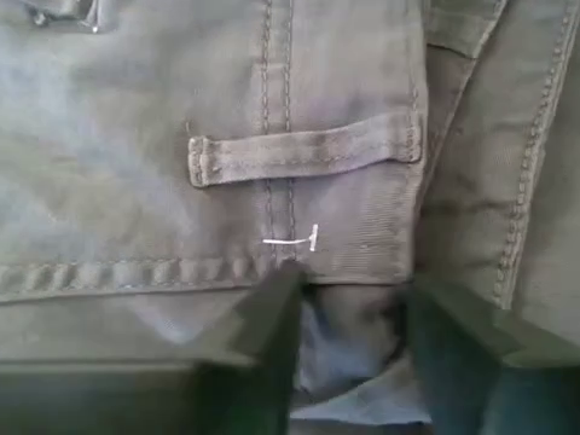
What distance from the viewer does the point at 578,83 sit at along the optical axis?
132mm

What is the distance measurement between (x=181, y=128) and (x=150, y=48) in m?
0.027

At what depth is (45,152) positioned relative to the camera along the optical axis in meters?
0.125

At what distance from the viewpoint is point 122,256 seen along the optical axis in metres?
0.119

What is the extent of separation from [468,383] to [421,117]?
2.89 inches

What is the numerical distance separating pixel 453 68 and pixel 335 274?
86 mm

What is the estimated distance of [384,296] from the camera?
0.108m

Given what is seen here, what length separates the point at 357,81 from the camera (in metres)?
0.117

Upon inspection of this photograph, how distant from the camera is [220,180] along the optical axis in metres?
0.118

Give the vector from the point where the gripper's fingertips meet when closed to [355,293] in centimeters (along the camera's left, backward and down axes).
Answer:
(-0.3, -0.1, 0.3)

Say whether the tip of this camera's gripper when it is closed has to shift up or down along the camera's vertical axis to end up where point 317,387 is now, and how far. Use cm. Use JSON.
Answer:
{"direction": "down", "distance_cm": 2.9}

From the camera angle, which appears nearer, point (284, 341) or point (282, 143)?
point (284, 341)

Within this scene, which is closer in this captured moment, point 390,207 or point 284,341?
point 284,341

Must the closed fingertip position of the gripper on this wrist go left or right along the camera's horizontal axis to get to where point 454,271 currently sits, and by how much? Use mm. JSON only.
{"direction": "right", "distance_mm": 41}

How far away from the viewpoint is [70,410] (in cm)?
3.5

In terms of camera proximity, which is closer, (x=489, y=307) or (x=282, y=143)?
(x=489, y=307)

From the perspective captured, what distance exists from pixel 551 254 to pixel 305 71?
100 millimetres

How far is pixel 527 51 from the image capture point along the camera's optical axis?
0.133 meters

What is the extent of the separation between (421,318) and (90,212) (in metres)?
0.100

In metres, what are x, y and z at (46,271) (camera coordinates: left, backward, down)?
(0.072, -0.119, 0.016)

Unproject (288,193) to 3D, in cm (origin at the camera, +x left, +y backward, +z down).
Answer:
(0.0, -11.9, -0.7)

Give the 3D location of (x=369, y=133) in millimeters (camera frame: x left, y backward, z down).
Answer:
(-23, -113, -24)

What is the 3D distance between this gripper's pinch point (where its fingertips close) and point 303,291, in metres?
0.012

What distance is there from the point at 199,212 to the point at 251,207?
0.016m

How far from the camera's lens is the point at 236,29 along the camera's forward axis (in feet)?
0.408
